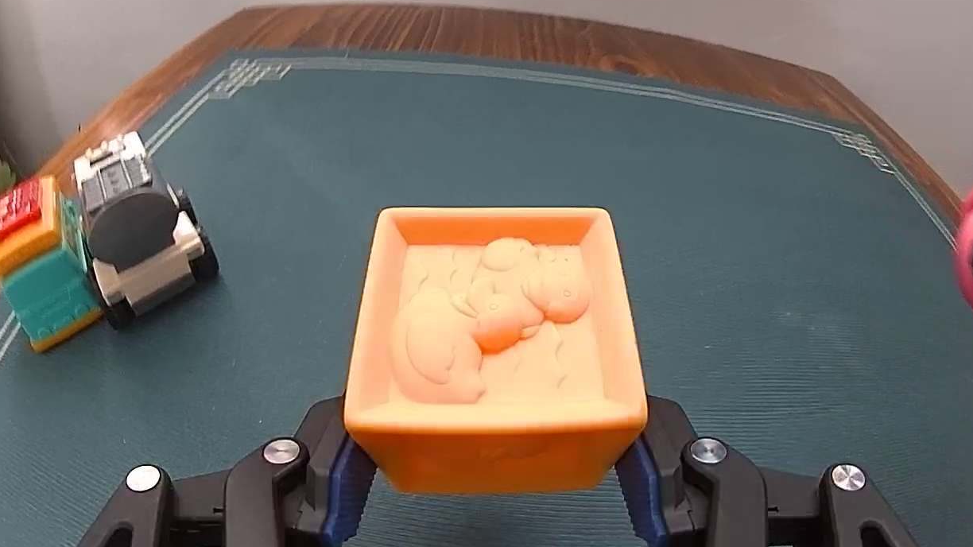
For the orange soft-plastic embossed cube @ [494, 371], the stationary target, which direction must the toy truck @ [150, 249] be moved horizontally in the image?
=> right
Estimate the width of the orange soft-plastic embossed cube @ [494, 371]: is it below 1in?
=> no
Suppose the orange soft-plastic embossed cube @ [494, 371] doesn't move. Would the toy truck have to travel farther from the camera or closer to the camera to reach it?
=> closer
Considering only the image's vertical axis, to reach the toy truck, which way does the orange soft-plastic embossed cube @ [494, 371] need to move?
=> up
